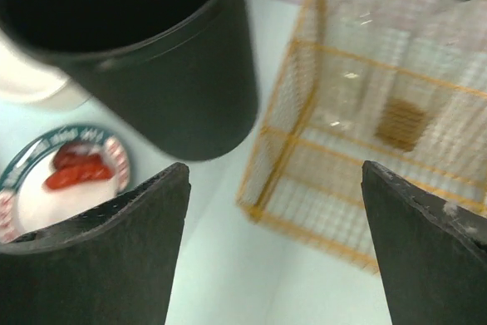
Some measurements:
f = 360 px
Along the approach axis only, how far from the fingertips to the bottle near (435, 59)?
Roughly 15.8 cm ahead of the tips.

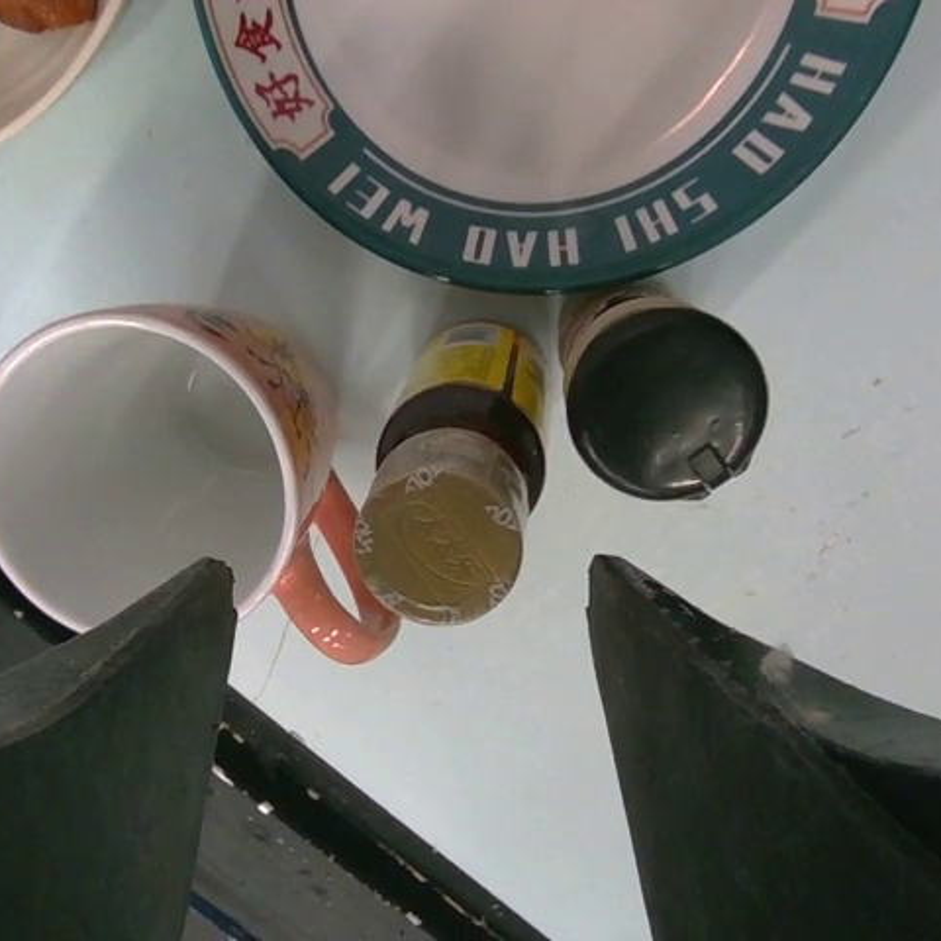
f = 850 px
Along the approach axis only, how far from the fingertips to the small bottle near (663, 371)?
Roughly 4.3 cm ahead of the tips.

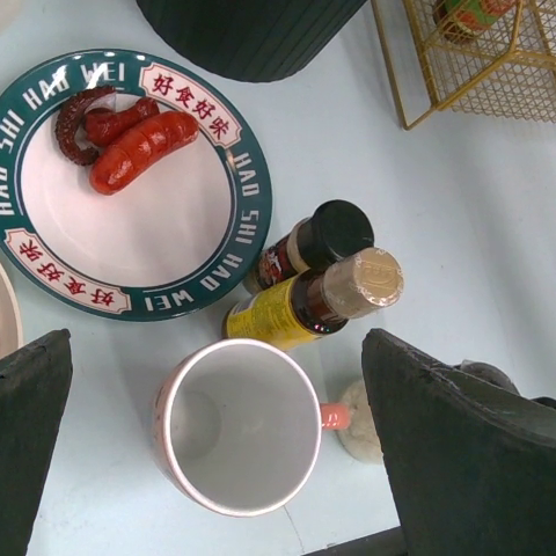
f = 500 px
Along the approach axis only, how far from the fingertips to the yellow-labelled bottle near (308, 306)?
Roughly 7.2 cm ahead of the tips.

